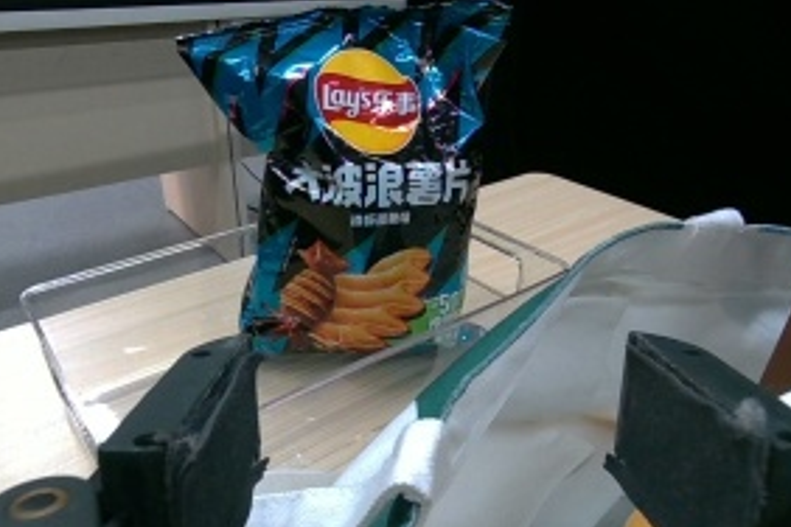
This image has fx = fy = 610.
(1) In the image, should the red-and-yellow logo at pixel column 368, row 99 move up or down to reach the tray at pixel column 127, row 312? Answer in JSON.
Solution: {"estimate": "down"}
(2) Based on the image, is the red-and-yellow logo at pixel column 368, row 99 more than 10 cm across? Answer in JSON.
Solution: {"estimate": false}
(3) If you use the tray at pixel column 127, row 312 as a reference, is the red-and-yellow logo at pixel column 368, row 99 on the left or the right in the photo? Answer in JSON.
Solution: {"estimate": "right"}
